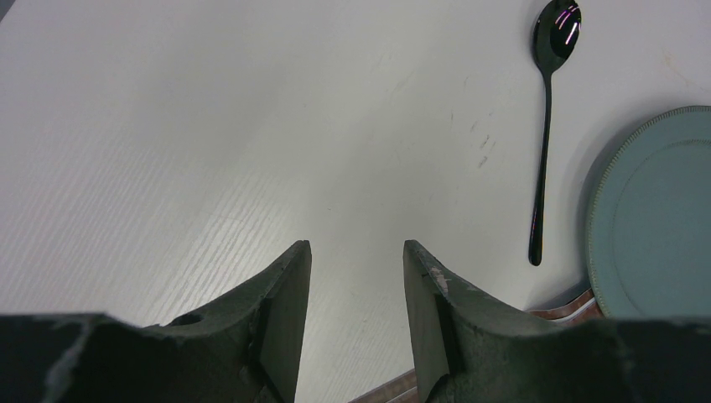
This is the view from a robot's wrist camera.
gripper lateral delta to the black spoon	right by 15 cm
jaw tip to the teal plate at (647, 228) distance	29 cm
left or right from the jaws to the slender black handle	right
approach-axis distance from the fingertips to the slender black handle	9 cm
